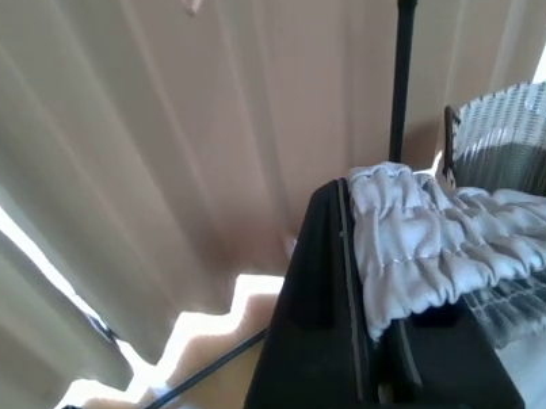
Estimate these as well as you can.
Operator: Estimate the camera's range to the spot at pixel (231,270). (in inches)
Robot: 41.0
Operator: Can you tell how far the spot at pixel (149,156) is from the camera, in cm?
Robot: 73.6
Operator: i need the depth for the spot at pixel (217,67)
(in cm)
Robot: 70.6
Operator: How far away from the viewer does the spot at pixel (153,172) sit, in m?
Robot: 0.755
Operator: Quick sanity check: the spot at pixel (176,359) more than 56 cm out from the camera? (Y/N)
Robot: Y
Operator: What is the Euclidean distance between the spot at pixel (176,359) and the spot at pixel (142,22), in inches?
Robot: 29.6
